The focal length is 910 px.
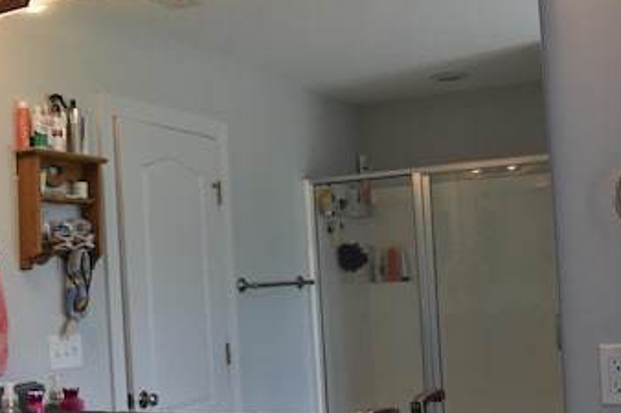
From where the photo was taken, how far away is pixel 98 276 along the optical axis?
8.16 feet

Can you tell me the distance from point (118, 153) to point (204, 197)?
30cm

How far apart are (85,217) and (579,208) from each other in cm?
133

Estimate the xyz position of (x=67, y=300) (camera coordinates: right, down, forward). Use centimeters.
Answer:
(-68, 26, 252)

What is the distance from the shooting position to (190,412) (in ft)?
7.46

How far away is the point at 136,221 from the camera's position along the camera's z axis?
8.02 feet

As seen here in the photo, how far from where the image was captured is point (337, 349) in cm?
211

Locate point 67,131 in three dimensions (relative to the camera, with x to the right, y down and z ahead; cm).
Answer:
(-68, -21, 255)

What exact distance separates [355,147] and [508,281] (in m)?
0.47

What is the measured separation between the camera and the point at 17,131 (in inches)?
104

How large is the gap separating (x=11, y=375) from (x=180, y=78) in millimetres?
986

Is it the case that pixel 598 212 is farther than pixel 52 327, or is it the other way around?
pixel 52 327

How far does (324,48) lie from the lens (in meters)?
2.22

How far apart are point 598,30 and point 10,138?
64.9 inches

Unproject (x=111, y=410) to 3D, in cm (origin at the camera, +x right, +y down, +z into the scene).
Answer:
(-53, 55, 240)

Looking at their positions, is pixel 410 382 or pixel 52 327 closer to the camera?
pixel 410 382

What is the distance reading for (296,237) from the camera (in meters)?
2.20

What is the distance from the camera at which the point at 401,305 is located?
2053 millimetres

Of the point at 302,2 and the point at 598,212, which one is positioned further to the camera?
the point at 302,2

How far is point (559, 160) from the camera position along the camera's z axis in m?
1.89

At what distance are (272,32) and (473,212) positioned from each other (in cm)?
69
